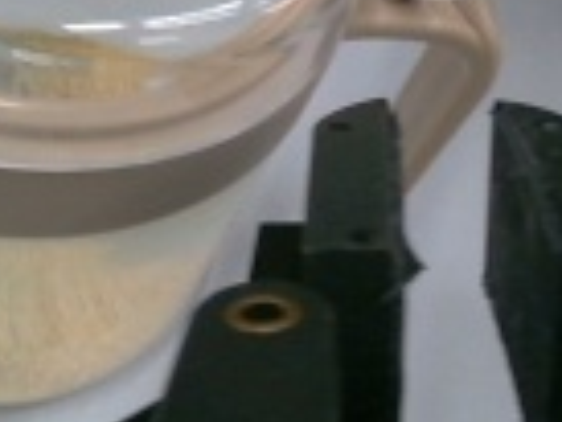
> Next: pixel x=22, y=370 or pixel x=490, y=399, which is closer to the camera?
Pixel x=22, y=370.
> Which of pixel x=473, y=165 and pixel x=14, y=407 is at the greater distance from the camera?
Pixel x=473, y=165.
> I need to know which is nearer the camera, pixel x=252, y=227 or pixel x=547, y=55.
Pixel x=252, y=227.
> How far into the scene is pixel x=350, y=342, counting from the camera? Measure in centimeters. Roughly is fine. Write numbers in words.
Eight centimetres.
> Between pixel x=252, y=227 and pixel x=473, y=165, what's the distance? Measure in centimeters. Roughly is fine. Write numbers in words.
Six centimetres.
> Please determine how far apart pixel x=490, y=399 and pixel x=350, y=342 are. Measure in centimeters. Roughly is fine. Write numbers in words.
Thirteen centimetres.
